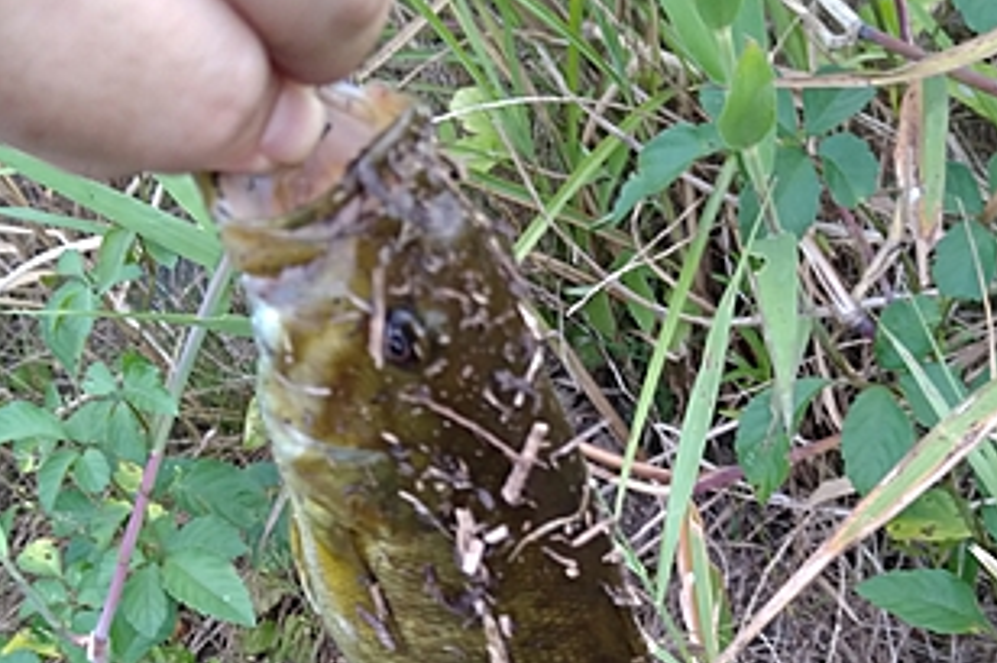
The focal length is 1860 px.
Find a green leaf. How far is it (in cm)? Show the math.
Location: (927, 599)
Edges: (859, 583), (982, 616)
Size in pixels = sqrt((982 - 859)^2 + (616 - 583)^2) = 127 px
True size ≈ 5.0 cm
Distance from the camera = focal length * true size / size in pixels = 1860 * 5.0 / 127 = 73.2 cm
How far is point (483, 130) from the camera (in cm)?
84.8
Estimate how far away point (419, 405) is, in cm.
55.1
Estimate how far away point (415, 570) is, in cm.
59.3
